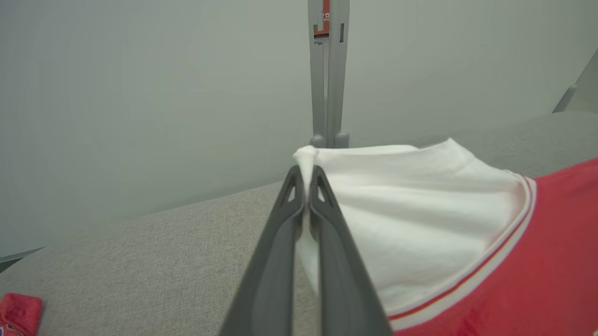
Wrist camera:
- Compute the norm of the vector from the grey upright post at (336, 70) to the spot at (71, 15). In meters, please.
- 0.486 m.
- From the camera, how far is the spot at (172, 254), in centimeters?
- 24.2 cm.
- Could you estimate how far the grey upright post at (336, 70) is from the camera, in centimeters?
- 51.8 cm.
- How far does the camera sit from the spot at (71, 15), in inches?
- 13.6 in.
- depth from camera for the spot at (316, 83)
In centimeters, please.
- 52.8 cm.
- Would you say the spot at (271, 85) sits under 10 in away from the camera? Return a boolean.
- False
